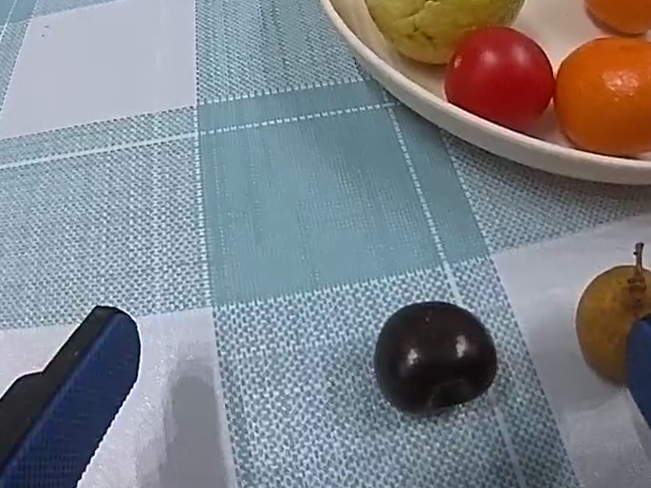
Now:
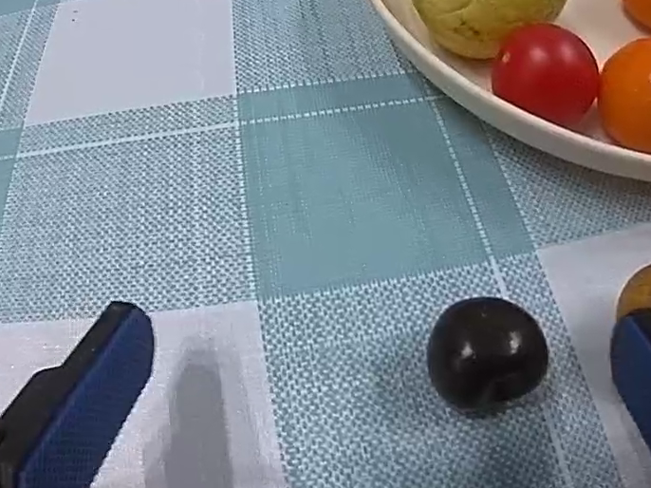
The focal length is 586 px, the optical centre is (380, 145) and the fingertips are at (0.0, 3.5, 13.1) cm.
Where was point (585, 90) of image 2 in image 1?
[539, 93]
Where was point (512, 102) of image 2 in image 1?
[464, 106]
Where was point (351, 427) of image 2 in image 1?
[302, 432]
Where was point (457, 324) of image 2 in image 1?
[403, 329]
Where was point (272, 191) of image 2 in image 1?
[230, 200]
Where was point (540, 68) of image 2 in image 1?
[492, 72]
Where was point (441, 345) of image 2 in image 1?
[387, 350]
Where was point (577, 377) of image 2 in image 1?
[532, 381]
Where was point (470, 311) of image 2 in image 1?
[415, 317]
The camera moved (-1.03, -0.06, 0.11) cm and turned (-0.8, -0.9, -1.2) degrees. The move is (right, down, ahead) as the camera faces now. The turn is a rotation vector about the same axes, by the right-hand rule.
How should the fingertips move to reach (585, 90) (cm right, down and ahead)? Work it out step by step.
Same point in image 1: (539, 93)
Lens distortion: too large to triangulate
Depth ≈ 15.4 cm
Right of the camera ≈ 5.7 cm
Down from the camera ≈ -1.5 cm
Offset = (right, down, depth) - fingertips = (5.7, -1.5, 15.4) - (0.0, 3.5, 13.1) = (5.7, -5.0, 2.3) cm
Between the fingers? no
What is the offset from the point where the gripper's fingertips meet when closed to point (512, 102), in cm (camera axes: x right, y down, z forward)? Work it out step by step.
Same point in image 1: (464, 106)
Lens distortion: small
Without the rotation = (464, 106) rotated by (0.8, 0.9, 1.2) degrees = (474, 100)
Shift in x = 474 - 512 = -38 px
Pixels from centre = 474 - 380 = 94 px
Depth = (focal length × move right - pixels from centre × move ahead) / shift = (586 × (-1.03) - 94 × 0.11) / (-38) = (-603.58 - 10.34) / (-38) = -613.92 / (-38) = 16.2 cm
Right of the camera = (x - centre x) × depth / focal length = (512 - 380) × 16.2 / 586 = 3.6 cm
Down from the camera = (y - centre y) × depth / focal length = (102 - 145) × 16.2 / 586 = -1.2 cm
Offset = (right, down, depth) - fingertips = (3.6, -1.2, 16.2) - (0.0, 3.5, 13.1) = (3.6, -4.7, 3.1) cm
Between the fingers? no
